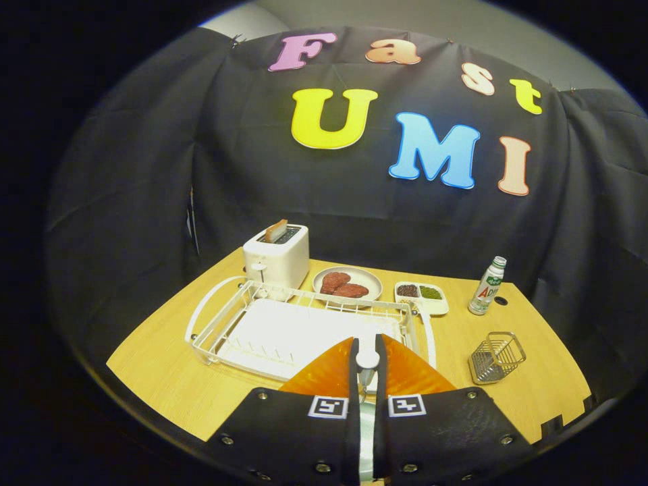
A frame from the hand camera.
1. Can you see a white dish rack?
Yes.
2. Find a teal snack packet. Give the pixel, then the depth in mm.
Not in frame.
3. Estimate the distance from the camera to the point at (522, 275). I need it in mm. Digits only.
759
